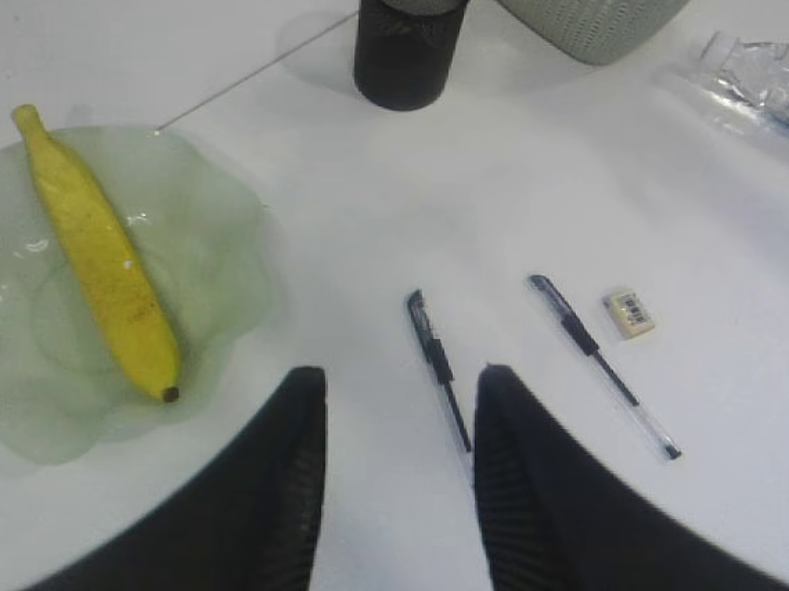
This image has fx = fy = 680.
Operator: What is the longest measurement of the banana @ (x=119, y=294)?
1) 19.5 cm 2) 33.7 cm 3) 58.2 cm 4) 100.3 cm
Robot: 1) 19.5 cm
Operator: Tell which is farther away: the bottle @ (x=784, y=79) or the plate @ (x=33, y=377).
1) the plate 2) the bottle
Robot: 2) the bottle
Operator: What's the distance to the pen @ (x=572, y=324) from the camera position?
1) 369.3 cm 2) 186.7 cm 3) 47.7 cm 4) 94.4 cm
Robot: 3) 47.7 cm
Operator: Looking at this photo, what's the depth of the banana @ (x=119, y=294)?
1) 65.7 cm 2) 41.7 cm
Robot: 2) 41.7 cm
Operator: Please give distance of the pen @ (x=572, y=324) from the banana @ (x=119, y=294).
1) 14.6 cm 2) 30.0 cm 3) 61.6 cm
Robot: 2) 30.0 cm
